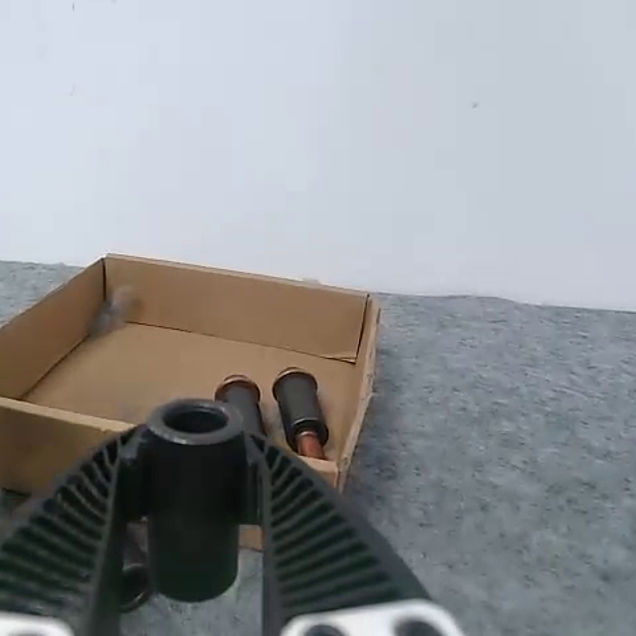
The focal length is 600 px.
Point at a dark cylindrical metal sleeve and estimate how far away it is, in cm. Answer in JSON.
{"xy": [198, 449], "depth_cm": 11.0}
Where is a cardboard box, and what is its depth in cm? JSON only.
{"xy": [217, 330], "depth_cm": 33.9}
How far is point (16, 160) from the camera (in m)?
0.428
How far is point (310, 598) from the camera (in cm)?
8.0
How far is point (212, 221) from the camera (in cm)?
42.1
